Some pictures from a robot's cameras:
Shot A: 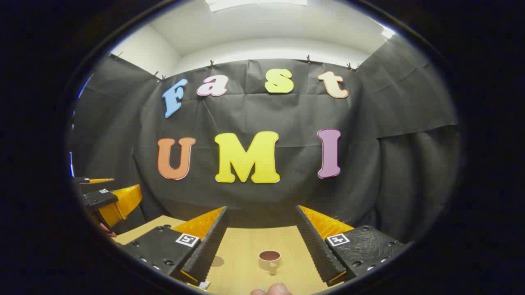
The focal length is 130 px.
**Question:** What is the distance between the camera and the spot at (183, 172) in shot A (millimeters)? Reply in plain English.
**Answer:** Looks like 686 mm.

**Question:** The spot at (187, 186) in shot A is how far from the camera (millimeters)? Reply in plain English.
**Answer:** The camera is 671 mm from the spot at (187, 186) in shot A.

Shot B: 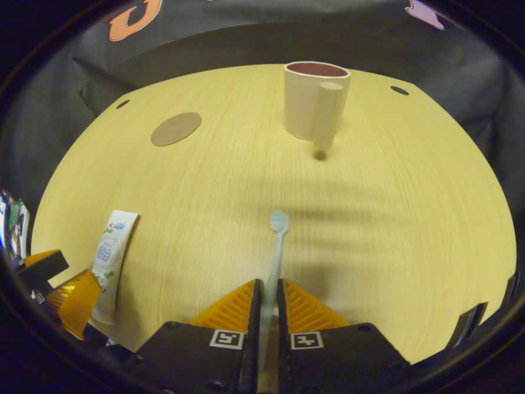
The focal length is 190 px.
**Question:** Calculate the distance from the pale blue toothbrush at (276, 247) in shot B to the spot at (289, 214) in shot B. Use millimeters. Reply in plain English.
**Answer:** They're about 39 mm apart.

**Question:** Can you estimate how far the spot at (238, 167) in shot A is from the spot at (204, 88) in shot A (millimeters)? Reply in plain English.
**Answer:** roughly 693 mm

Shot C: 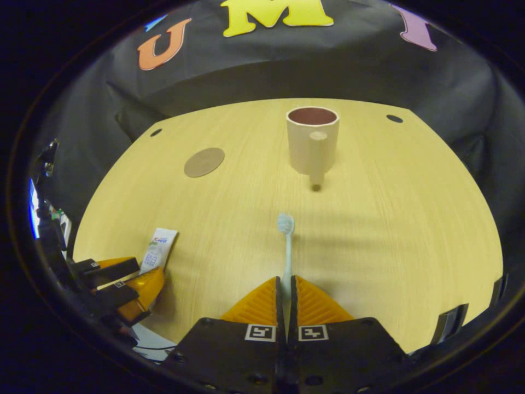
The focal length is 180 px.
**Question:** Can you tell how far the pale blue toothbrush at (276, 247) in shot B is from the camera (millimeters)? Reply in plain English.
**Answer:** Looks like 163 mm.

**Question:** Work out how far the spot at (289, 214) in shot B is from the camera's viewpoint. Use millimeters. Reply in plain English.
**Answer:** Looks like 180 mm.

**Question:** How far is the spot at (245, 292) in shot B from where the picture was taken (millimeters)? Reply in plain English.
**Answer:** Around 117 mm.

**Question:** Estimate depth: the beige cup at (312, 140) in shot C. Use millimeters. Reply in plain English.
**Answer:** 186 mm from the camera.

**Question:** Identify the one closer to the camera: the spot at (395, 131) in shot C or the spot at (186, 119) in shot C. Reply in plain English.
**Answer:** The spot at (395, 131) in shot C sits closer.

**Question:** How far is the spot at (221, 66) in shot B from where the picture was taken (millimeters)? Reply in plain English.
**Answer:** Somewhere near 469 mm.

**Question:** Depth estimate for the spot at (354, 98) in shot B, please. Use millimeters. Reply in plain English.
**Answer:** The depth is 297 mm.

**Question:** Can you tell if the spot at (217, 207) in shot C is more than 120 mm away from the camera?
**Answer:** Yes

